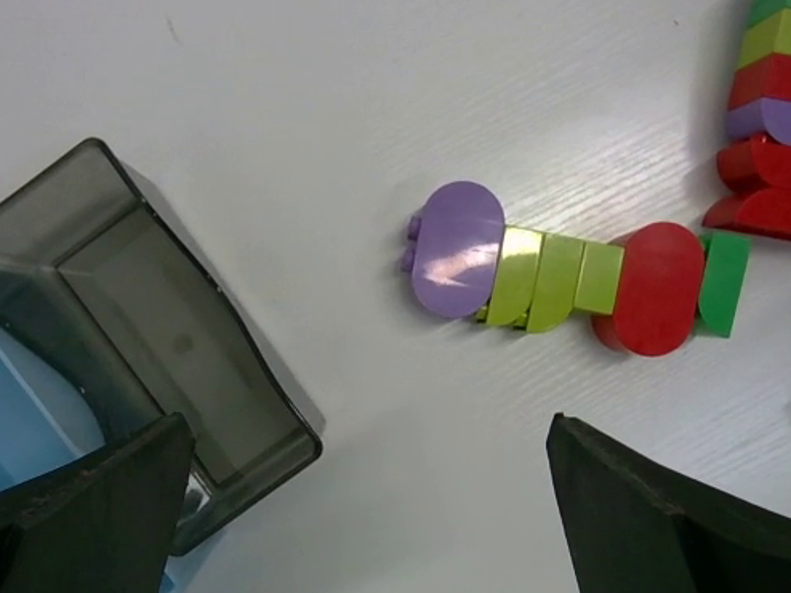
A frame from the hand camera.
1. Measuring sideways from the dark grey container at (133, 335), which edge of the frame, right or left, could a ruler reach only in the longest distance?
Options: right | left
right
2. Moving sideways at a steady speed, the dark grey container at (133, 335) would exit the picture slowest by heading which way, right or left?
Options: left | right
right
